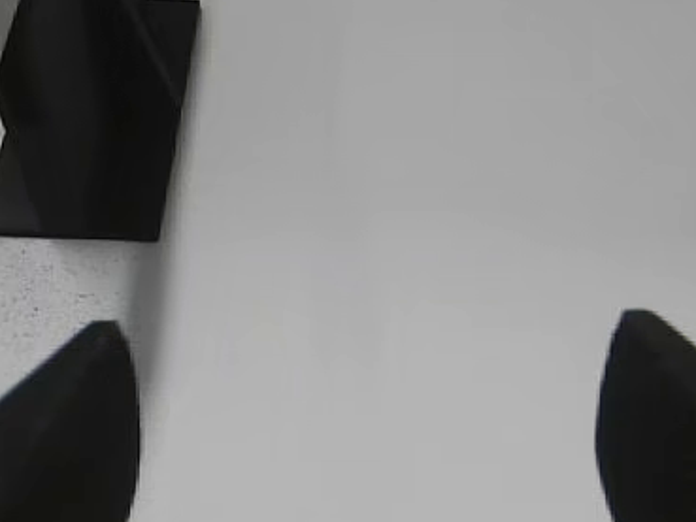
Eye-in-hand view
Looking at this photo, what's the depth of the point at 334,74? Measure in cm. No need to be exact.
Depth: 47 cm.
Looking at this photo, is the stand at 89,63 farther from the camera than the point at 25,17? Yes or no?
Yes.
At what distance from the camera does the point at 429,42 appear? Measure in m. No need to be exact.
That's 0.49 m.
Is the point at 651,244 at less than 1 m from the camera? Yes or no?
Yes.
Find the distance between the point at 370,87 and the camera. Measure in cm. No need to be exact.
Somewhere near 47 cm.
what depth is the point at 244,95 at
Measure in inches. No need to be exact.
Roughly 18 in.
